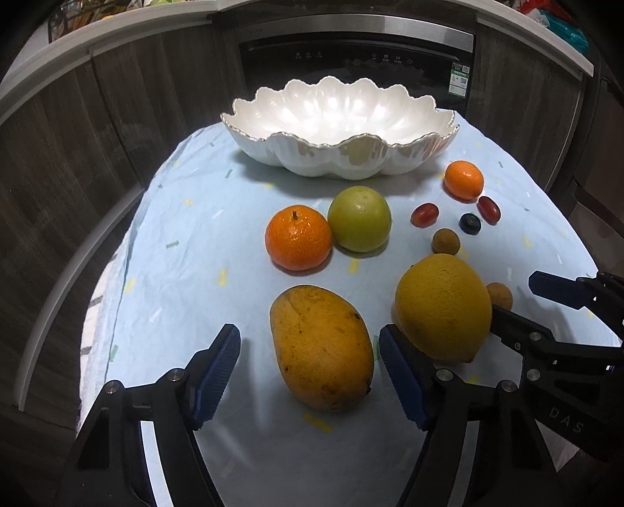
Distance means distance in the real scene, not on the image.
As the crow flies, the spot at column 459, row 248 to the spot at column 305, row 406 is 16.7 cm.
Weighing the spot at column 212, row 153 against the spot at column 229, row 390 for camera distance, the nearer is the spot at column 229, row 390.
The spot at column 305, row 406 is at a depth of 11.3 cm.
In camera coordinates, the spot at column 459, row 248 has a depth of 17.2 cm.
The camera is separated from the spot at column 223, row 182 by 24.6 cm.
